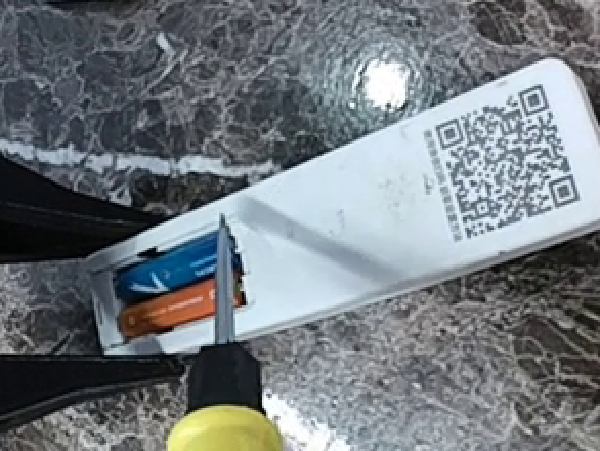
Which one's further back, the surface at (291, 97) or the surface at (293, 210)?

the surface at (291, 97)

Can you tell how far the surface at (465, 411) is from the camera?

6 inches

how far away is the surface at (99, 402) from the camera in this shot

9 inches

How far into the scene is the surface at (240, 310), counting from the camera?

7 inches

how far away is the surface at (144, 326) from the camera in this shot

8 inches

